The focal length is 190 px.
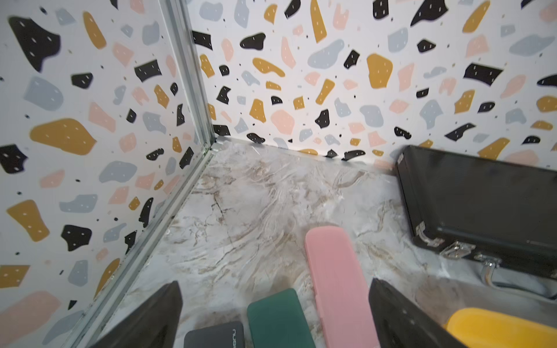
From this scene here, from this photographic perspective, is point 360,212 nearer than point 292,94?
Yes

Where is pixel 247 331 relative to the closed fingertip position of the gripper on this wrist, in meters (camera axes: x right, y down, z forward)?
(-0.037, 0.135, 0.162)

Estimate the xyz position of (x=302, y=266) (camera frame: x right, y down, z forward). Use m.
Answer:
(0.043, 0.127, 0.312)

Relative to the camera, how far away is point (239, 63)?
1.280 feet

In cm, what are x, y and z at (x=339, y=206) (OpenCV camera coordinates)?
(12.7, 4.7, 38.6)

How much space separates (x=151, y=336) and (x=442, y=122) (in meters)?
0.51

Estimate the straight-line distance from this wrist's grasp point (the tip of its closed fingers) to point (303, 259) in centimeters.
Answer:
23.9

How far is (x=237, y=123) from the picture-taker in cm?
49.1

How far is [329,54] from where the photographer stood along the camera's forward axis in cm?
34.8

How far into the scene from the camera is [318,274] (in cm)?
29.2

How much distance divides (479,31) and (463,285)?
0.36 metres

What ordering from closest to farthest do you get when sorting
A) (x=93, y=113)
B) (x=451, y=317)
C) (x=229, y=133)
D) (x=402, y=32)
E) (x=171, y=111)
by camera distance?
(x=451, y=317), (x=93, y=113), (x=402, y=32), (x=171, y=111), (x=229, y=133)

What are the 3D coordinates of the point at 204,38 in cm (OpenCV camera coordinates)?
(-13.7, -25.7, 37.6)

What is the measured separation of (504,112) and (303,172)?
0.37 meters

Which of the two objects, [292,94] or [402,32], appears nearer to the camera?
[402,32]

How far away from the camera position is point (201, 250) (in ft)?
1.05

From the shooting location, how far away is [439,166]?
375mm

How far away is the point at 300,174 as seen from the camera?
43.4 centimetres

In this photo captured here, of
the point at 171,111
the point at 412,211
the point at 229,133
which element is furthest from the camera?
the point at 229,133

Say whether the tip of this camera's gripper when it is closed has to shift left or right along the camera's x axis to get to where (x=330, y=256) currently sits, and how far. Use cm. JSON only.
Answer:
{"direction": "right", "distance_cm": 8.7}

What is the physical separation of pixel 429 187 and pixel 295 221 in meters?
0.24

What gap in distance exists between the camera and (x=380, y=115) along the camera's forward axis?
0.40m

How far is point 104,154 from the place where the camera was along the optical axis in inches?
11.35

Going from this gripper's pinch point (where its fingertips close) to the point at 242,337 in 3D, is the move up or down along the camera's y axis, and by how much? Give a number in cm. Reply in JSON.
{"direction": "down", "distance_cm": 12.5}

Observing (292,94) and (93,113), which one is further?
(292,94)

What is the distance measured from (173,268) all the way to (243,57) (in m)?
0.37

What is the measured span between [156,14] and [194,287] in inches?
16.36
